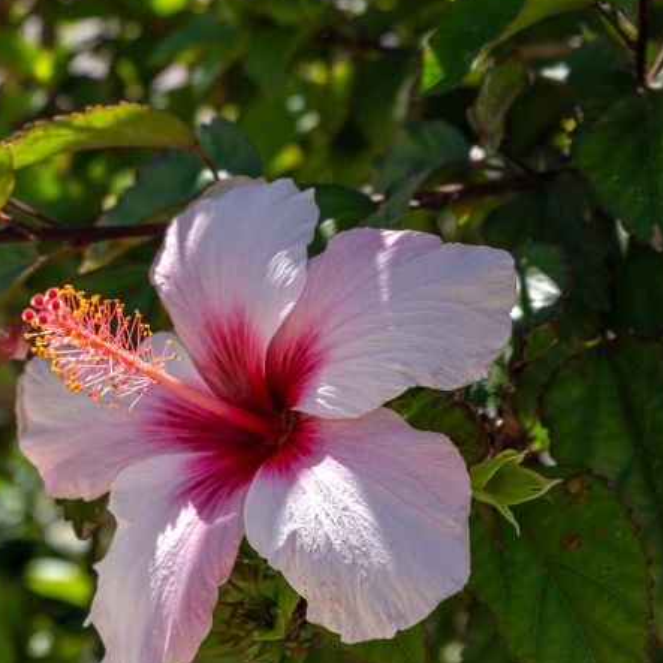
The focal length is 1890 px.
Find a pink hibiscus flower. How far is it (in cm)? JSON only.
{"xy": [264, 419], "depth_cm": 46.6}
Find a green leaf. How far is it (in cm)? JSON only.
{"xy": [662, 473], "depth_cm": 47.0}
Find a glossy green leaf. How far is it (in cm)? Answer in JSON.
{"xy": [572, 602], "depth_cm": 43.6}
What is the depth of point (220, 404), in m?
0.47
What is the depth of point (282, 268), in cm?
45.2
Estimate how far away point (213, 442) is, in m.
0.47
